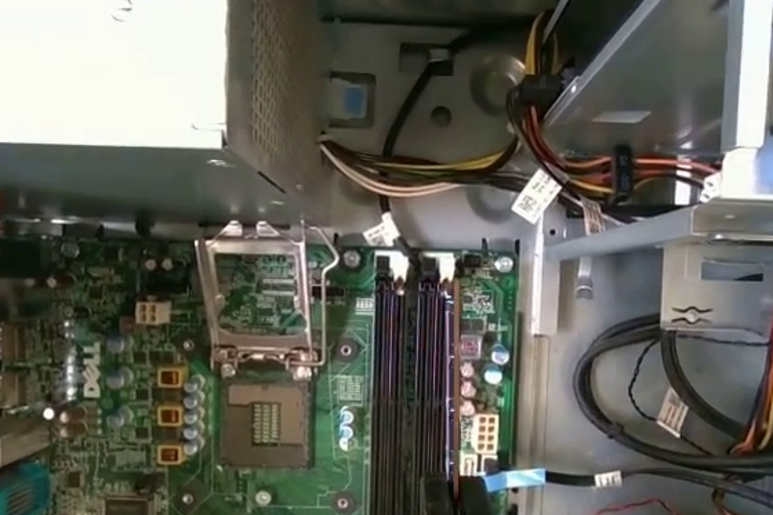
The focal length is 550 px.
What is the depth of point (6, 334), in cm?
25.5
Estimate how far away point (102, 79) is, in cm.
11.3
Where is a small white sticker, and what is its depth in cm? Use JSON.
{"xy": [543, 189], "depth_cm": 23.2}
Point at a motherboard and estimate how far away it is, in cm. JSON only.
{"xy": [177, 463], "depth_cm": 25.6}
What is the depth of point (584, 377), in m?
0.275
